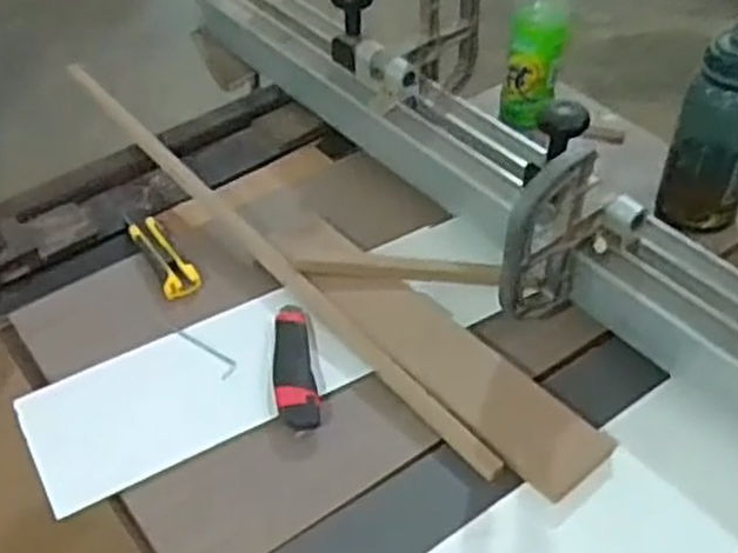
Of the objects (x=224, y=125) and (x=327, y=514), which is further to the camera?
(x=224, y=125)

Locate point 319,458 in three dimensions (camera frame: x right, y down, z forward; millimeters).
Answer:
(-44, 161, 788)

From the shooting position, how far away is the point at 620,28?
9.154ft

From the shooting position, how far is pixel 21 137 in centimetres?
251.4

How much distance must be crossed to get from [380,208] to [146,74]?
1988mm

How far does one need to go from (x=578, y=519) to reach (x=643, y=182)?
45.1 cm

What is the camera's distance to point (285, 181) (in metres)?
1.059

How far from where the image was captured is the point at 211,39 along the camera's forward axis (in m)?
1.218

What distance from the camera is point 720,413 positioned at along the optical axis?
782mm

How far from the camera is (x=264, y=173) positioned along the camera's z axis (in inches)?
41.71

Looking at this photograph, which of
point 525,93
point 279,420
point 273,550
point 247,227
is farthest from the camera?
point 525,93

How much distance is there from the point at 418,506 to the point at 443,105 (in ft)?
1.486

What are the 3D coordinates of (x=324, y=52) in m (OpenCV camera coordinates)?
(-0.053, -0.266, 1.054)

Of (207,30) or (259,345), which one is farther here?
(207,30)

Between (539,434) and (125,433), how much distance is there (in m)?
0.369

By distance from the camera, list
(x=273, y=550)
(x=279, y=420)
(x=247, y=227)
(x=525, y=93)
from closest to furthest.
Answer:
(x=273, y=550)
(x=279, y=420)
(x=247, y=227)
(x=525, y=93)

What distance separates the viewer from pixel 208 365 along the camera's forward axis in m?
0.851

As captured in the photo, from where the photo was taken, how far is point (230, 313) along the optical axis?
0.897m

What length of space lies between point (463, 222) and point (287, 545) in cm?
38.5

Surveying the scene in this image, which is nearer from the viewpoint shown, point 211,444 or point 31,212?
point 211,444

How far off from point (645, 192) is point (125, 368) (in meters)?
0.600

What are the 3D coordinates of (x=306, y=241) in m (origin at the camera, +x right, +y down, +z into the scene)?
(-0.066, -0.037, 0.943)

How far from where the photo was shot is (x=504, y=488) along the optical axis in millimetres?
761
